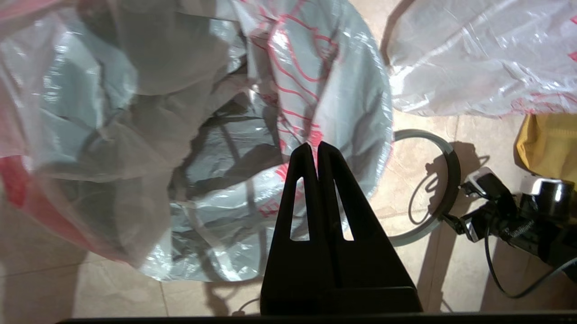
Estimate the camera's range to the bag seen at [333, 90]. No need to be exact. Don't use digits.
twenty-three centimetres
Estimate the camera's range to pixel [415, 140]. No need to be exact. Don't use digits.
fifty-eight centimetres
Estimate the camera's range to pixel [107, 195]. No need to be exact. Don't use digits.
twenty-two centimetres
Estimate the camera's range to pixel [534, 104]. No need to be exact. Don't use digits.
forty-one centimetres
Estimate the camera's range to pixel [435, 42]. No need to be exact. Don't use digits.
forty-three centimetres
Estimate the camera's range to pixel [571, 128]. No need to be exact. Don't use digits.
fifty-four centimetres
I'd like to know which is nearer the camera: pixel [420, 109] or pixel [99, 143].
pixel [99, 143]
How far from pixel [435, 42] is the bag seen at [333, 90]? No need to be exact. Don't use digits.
twenty-nine centimetres
